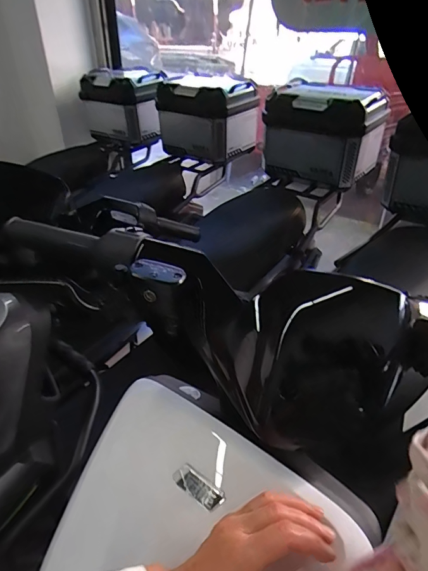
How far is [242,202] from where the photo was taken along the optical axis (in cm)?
142.0

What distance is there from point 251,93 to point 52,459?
161.6 cm

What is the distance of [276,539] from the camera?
0.297 meters

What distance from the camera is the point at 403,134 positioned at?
1184mm

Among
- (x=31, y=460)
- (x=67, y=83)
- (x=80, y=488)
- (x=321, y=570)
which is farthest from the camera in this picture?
(x=67, y=83)

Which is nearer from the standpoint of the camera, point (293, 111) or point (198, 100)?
point (293, 111)

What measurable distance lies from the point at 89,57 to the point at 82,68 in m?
0.067

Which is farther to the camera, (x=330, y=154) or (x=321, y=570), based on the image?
(x=330, y=154)

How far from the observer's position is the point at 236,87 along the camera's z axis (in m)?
1.642

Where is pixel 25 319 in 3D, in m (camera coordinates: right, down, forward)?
(-0.313, 0.056, 0.644)

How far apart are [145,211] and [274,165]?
965 millimetres

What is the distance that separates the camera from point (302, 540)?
0.296m

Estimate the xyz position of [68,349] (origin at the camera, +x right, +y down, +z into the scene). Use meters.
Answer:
(-0.306, 0.133, 0.813)

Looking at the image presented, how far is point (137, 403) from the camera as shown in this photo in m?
0.480

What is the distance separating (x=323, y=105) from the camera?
135.4 cm

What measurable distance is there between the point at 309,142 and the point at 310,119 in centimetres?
8.3

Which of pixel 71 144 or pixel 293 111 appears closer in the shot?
pixel 293 111

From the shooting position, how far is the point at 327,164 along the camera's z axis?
1.474 metres

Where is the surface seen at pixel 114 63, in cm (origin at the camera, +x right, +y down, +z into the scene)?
(-59.7, -132.8, 231.9)

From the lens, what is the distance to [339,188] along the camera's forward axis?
1.473 m

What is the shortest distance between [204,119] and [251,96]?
0.233 metres

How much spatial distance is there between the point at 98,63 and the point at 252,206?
1.466 metres

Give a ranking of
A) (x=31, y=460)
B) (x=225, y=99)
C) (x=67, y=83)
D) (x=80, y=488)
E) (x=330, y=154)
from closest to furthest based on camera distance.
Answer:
(x=80, y=488), (x=31, y=460), (x=330, y=154), (x=225, y=99), (x=67, y=83)
